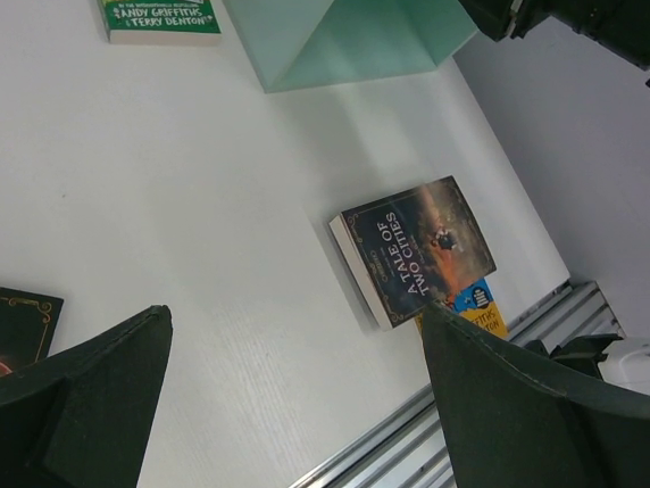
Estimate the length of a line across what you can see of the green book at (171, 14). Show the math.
True size ≈ 13.4 cm
Edges: (101, 14), (215, 14)
Size in pixels = 215 − 101 = 114 px
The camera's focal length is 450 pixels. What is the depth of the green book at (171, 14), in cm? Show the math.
Depth = focal length × true size ÷ size in pixels = 450 × 13.4 ÷ 114 = 52.9 cm
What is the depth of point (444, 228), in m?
0.584
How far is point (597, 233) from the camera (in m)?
0.739
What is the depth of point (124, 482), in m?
0.110
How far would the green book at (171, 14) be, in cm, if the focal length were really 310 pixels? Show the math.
Depth = focal length × true size ÷ size in pixels = 310 × 13.4 ÷ 114 = 36.4 cm
